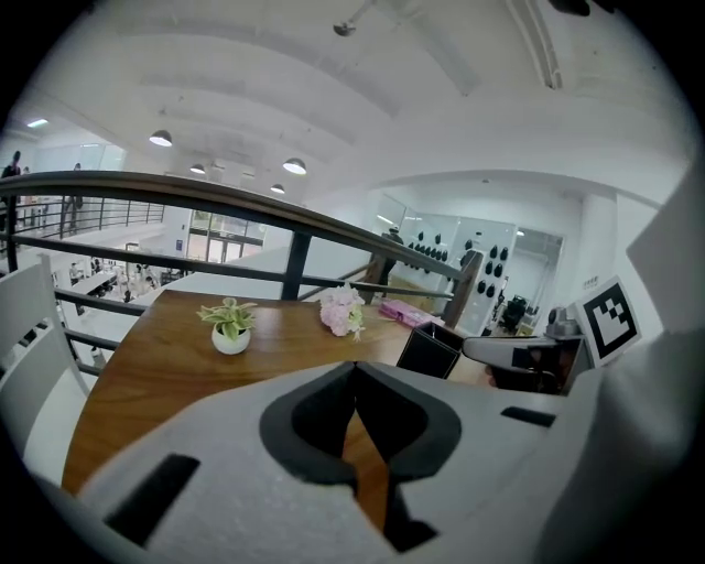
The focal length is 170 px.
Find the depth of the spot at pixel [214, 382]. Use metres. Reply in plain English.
The depth of the spot at pixel [214, 382] is 0.17 metres.

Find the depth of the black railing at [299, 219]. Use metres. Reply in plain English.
The depth of the black railing at [299, 219] is 0.47 metres.

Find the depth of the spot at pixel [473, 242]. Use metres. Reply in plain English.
The depth of the spot at pixel [473, 242] is 3.07 metres.

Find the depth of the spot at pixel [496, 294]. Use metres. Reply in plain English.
The depth of the spot at pixel [496, 294] is 2.63 metres.

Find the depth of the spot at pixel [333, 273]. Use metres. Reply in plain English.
The depth of the spot at pixel [333, 273] is 2.31 metres.

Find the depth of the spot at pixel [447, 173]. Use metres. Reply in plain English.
The depth of the spot at pixel [447, 173] is 1.70 metres.

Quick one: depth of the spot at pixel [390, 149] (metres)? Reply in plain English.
The camera depth at the spot at pixel [390, 149] is 2.47 metres.

